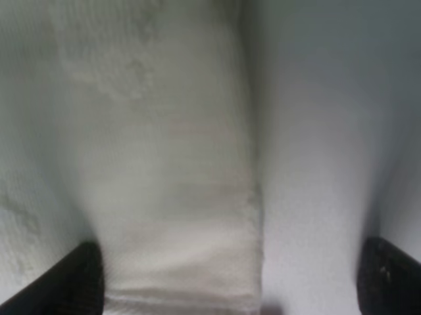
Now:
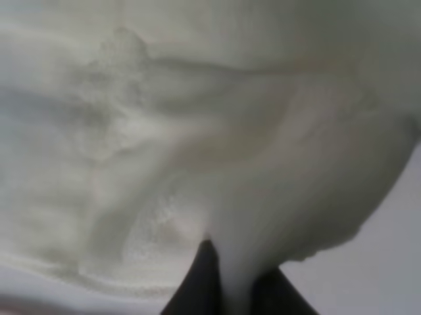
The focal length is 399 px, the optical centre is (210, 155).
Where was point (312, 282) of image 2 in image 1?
[239, 230]
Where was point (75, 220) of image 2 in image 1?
out of view
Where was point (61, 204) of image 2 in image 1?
out of view
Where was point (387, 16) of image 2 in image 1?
out of view
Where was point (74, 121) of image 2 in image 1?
out of view
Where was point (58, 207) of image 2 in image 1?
out of view
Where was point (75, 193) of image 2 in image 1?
out of view
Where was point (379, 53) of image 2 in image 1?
out of view
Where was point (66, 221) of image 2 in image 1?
out of view
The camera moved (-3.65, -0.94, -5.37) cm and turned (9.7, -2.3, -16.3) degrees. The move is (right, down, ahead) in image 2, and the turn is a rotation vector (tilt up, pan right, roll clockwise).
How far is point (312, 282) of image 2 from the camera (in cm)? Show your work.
In image 1: (239, 230)
Lens distortion: small
Corrected for the turn = (239, 230) rotated by (-9.7, 2.3, 16.3) degrees = (223, 310)
Shift in x = 223 - 312 = -89 px
Pixels from centre = 223 - 210 = 13 px
Depth = (focal length × move right - pixels from centre × move ahead) / shift = (399 × (-3.65) - 13 × (-5.37)) / (-89) = (-1456.35 - (-69.81)) / (-89) = -1386.54 / (-89) = 15.6 cm
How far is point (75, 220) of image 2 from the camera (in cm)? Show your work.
In image 1: out of view, so can't triangulate
Depth ≈ 17.1 cm
